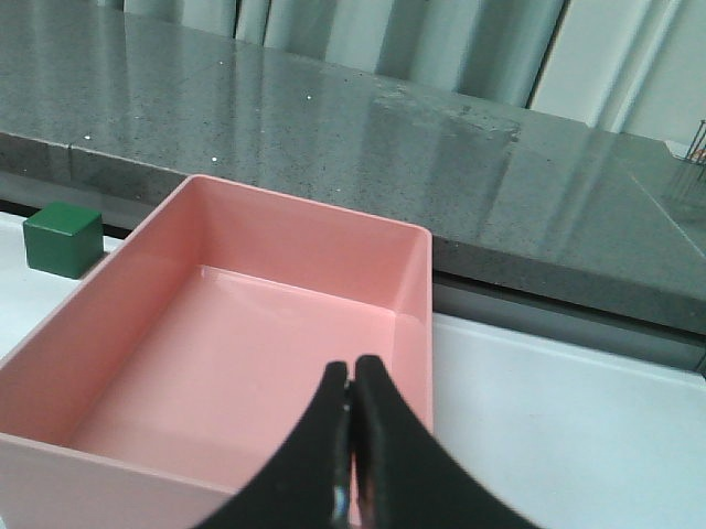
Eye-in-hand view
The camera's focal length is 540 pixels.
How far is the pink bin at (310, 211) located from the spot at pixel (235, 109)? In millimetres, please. Around 291 millimetres.
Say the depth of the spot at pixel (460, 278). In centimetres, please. 58 centimetres from the camera.
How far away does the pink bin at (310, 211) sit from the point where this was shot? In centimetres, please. 52 centimetres from the camera.
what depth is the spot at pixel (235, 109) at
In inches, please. Close to 29 inches.
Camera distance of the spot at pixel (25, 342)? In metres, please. 0.31 metres.
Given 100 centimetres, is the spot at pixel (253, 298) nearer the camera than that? yes
